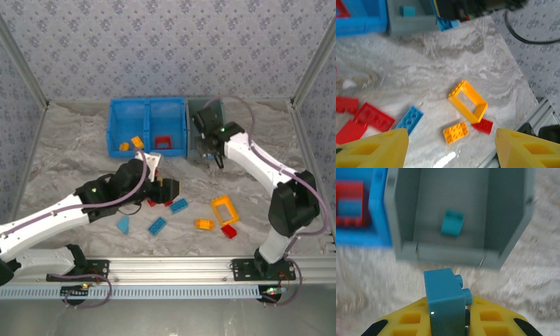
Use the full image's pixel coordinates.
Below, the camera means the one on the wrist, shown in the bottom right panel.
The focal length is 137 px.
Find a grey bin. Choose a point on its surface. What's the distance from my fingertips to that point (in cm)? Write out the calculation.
Where the fingertips would meet: at (449, 303), depth ≈ 9.3 cm
Grey bin: at (451, 254), depth ≈ 18.6 cm
Ahead = object depth − fingertip depth = 18.6 − 9.3 = 9.3 cm
Right of the fingertips ≈ 0.3 cm
Down from the fingertips ≈ -3.3 cm
Total distance = √(ahead² + right² + down²) = √(9.3² + 0.3² + (-3.3)²) = 9.9 cm
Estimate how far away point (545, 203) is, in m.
0.274
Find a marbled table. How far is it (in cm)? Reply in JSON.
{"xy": [532, 283], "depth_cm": 25.5}
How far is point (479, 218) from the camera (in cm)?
25.4
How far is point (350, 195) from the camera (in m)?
0.223
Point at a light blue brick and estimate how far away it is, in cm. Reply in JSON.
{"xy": [444, 299], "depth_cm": 6.7}
